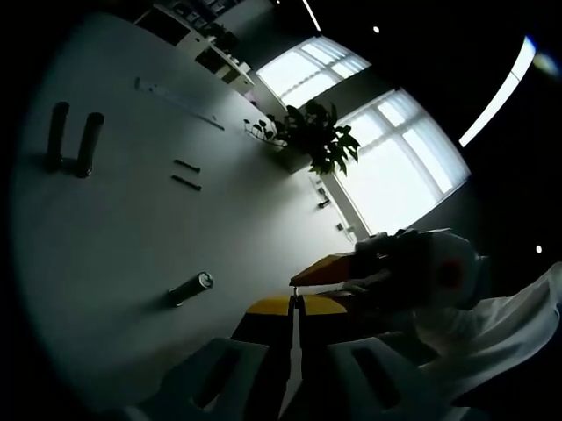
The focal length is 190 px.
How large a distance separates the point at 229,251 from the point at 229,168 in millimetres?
207

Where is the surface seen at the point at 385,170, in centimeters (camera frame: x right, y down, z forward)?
(129.2, -60.7, 230.4)

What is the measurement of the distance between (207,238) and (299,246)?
11.25 inches

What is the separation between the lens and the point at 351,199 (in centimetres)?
247.1

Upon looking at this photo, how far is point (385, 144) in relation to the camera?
2299 millimetres

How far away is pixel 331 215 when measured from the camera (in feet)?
3.989

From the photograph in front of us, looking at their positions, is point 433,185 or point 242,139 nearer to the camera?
point 242,139

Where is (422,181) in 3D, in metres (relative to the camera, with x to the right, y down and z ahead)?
(1.806, -0.461, 2.099)

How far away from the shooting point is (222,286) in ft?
0.673

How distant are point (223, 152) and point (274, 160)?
0.366 meters

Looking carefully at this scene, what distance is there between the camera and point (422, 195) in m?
2.099

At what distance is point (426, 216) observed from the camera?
202.9 centimetres

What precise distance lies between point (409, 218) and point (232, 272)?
2551 mm

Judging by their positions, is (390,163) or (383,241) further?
(390,163)

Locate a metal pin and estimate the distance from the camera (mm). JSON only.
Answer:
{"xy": [189, 290], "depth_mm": 122}

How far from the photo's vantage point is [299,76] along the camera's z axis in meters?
2.890

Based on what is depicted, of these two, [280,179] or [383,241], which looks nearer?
[383,241]

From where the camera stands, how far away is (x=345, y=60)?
255.5 centimetres
